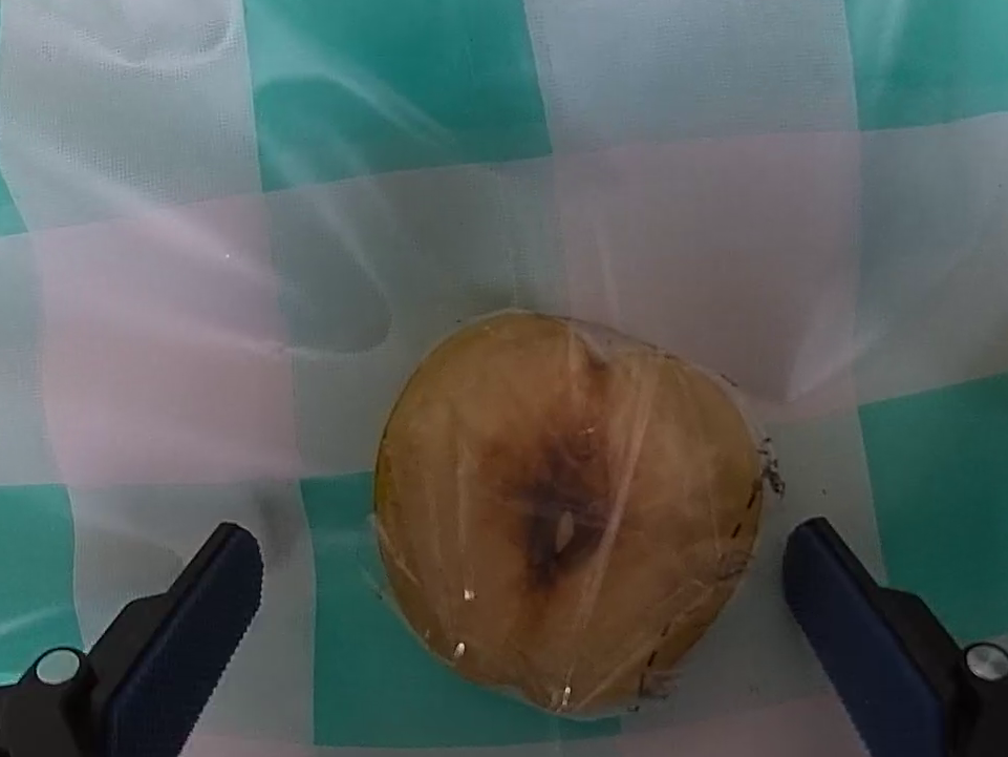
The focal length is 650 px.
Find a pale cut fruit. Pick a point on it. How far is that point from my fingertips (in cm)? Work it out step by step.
Where the fingertips would meet: pixel (524, 517), depth ≈ 13.1 cm
Pale cut fruit: pixel (565, 481), depth ≈ 9.8 cm
Forward = object depth − fingertip depth = 9.8 − 13.1 = -3.3 cm
Right of the fingertips ≈ 0.6 cm
Down from the fingertips ≈ -1.4 cm
Straight-line distance = √(forward² + right² + down²) = √((-3.3)² + 0.6² + (-1.4)²) = 3.6 cm
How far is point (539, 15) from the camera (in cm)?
9.9
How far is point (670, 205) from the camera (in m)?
0.114
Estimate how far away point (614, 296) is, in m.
0.120
